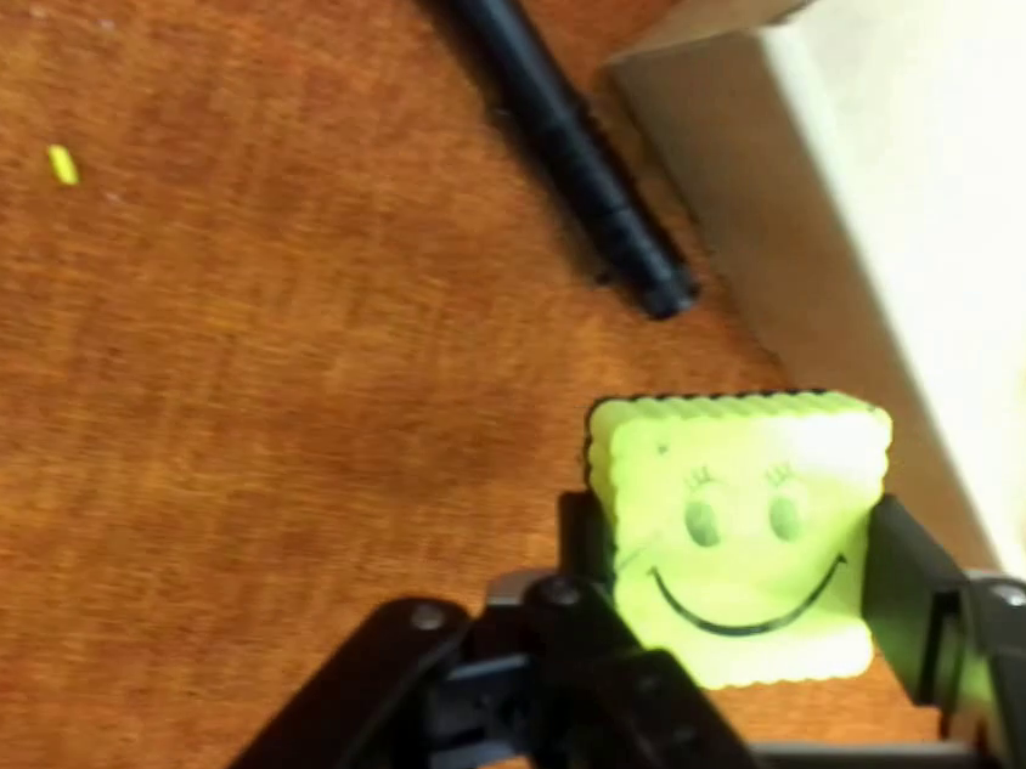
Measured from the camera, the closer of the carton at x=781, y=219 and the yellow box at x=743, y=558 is the yellow box.
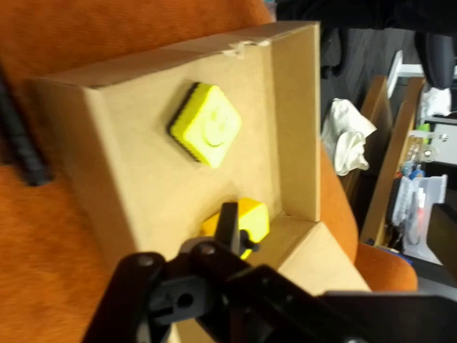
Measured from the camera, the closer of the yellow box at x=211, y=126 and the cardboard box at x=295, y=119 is the yellow box.
